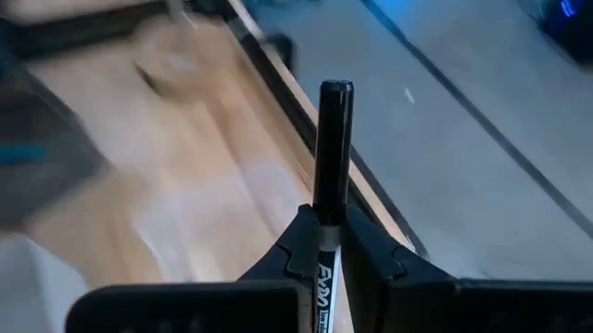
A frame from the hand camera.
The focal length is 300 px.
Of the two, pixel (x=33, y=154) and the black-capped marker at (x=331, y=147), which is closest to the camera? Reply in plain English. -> When pixel (x=33, y=154) and the black-capped marker at (x=331, y=147) are compared by distance to the camera, the closer is the black-capped marker at (x=331, y=147).
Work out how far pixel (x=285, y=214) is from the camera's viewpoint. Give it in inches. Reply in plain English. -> The depth of pixel (x=285, y=214) is 14.0 in.
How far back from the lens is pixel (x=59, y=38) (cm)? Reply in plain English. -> Measured from the camera, pixel (x=59, y=38) is 43.7 cm away.
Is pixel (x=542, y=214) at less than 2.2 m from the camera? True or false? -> true
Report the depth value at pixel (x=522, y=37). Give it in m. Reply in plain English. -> Looking through the camera, pixel (x=522, y=37) is about 2.094 m away.
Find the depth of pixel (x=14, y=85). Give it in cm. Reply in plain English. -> The range from the camera to pixel (x=14, y=85) is 38.6 cm.
